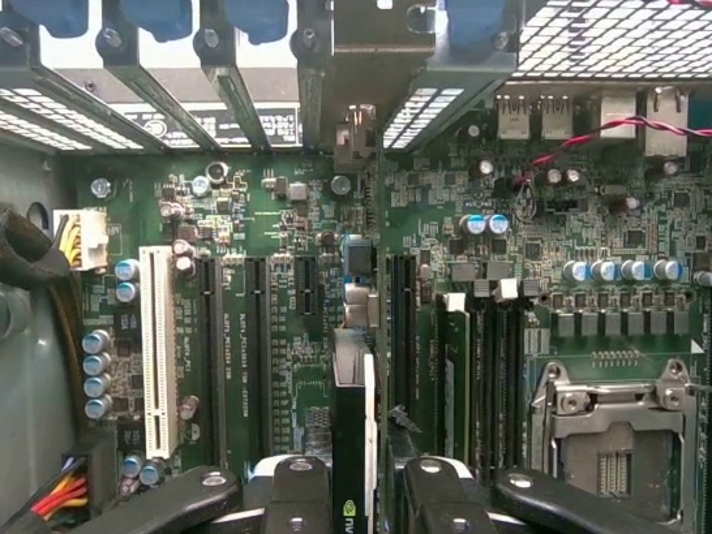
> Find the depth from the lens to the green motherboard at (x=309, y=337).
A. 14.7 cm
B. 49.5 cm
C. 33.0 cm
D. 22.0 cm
D. 22.0 cm
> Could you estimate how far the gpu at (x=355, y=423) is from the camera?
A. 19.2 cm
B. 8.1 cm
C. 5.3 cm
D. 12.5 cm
D. 12.5 cm
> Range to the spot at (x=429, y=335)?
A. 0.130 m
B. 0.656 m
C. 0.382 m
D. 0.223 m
D. 0.223 m
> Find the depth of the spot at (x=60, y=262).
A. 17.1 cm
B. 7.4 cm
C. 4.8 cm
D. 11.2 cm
A. 17.1 cm
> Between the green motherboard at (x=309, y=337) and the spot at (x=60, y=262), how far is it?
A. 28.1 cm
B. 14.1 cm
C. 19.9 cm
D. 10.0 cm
D. 10.0 cm
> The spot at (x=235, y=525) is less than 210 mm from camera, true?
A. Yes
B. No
A. Yes
